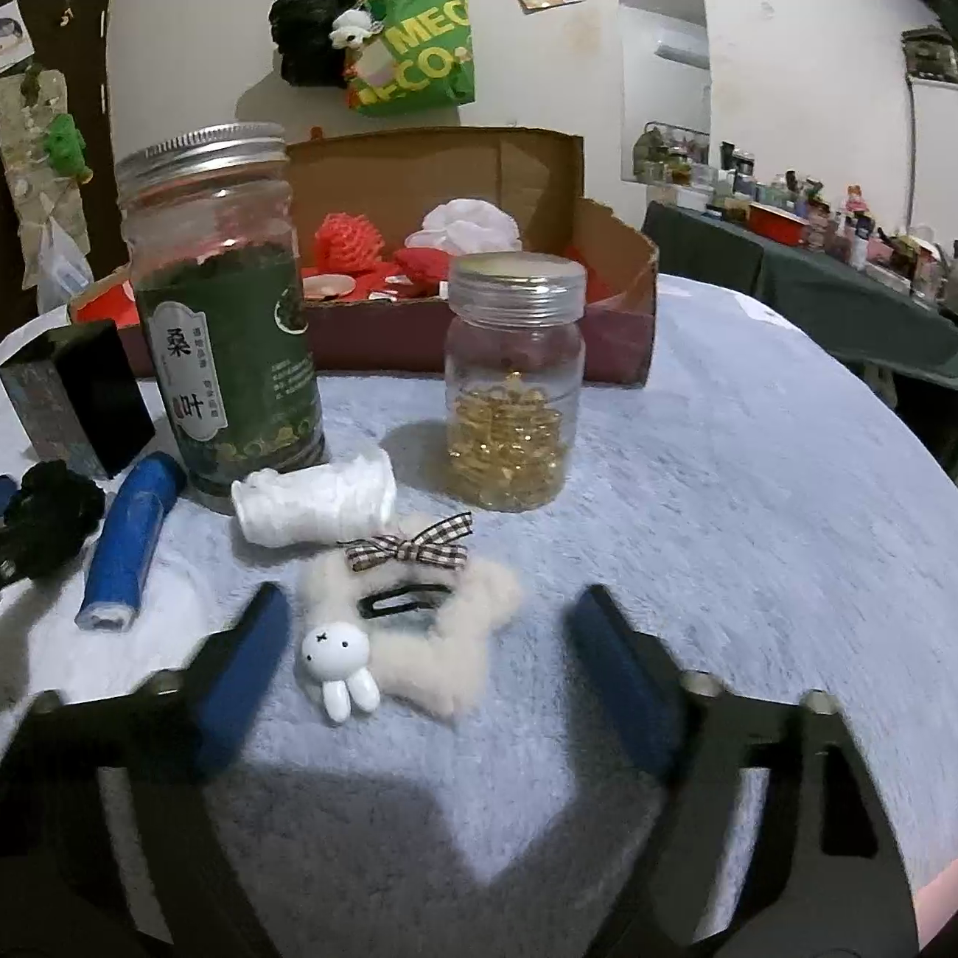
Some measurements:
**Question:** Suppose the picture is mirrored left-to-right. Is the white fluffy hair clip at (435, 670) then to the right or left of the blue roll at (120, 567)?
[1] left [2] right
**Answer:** 1

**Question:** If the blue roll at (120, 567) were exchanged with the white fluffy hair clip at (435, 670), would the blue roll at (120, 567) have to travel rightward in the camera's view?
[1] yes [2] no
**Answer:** 1

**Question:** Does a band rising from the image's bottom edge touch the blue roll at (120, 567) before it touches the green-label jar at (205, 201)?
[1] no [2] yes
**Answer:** 2

